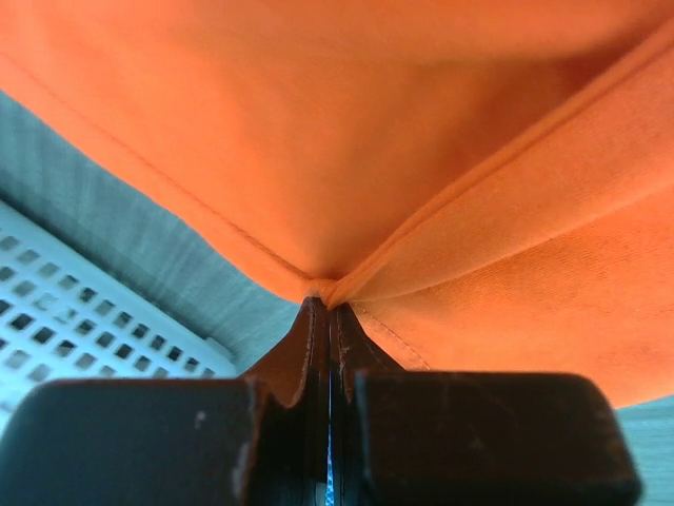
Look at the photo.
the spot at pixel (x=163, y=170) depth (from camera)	0.149 m
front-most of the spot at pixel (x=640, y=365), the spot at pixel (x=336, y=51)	The spot at pixel (x=336, y=51)
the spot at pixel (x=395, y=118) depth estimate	0.101 m
